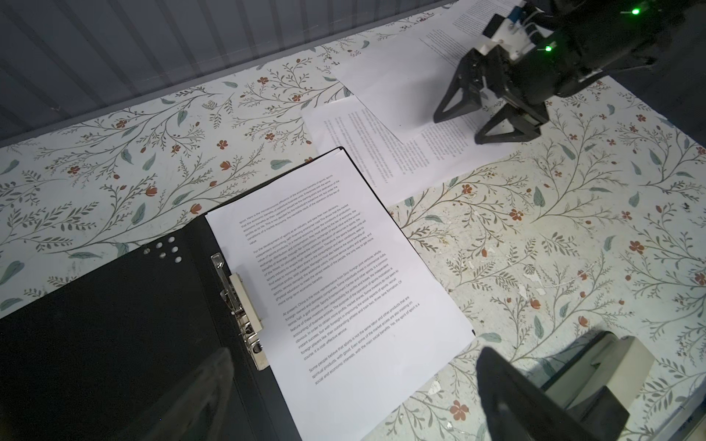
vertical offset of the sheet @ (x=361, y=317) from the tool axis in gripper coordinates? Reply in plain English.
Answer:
Shift 141 mm down.
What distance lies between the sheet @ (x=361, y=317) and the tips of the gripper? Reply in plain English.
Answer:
approx 208 mm
